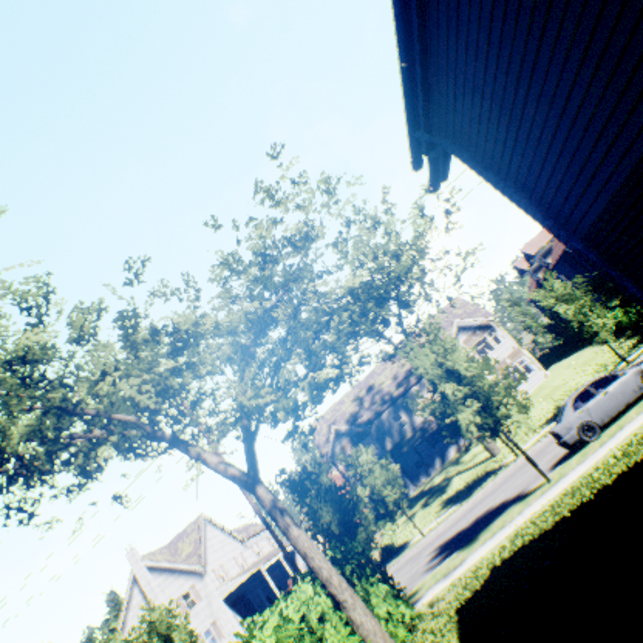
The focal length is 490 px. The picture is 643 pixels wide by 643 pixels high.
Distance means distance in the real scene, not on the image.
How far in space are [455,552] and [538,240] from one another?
3935cm

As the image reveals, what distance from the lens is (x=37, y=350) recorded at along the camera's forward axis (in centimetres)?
952

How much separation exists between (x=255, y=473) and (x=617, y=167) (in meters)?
10.4

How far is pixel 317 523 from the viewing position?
1981 cm

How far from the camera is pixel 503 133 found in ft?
23.9

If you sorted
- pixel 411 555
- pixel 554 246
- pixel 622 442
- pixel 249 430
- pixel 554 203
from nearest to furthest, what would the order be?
1. pixel 554 203
2. pixel 249 430
3. pixel 622 442
4. pixel 411 555
5. pixel 554 246

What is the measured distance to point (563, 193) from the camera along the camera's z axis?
7.29 meters

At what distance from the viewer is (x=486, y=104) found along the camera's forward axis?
705 centimetres

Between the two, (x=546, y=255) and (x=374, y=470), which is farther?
(x=546, y=255)

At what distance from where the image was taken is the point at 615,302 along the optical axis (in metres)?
19.1

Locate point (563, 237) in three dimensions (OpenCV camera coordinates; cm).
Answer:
(385, -138, 829)

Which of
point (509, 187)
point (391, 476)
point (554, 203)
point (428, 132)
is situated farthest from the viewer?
point (391, 476)

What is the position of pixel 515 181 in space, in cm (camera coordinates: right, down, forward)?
(306, -225, 811)

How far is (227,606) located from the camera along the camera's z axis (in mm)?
44854

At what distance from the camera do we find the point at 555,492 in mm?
17186

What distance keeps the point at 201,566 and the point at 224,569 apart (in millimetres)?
3805

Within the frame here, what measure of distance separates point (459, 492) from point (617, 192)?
100 feet

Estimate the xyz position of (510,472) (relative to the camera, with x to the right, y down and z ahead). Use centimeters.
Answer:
(991, 793, 2764)

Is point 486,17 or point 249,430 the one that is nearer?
point 486,17

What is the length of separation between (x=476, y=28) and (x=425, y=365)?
15776 millimetres

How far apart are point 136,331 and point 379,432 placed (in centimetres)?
3872

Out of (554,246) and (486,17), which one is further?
(554,246)

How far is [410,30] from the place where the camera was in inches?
257
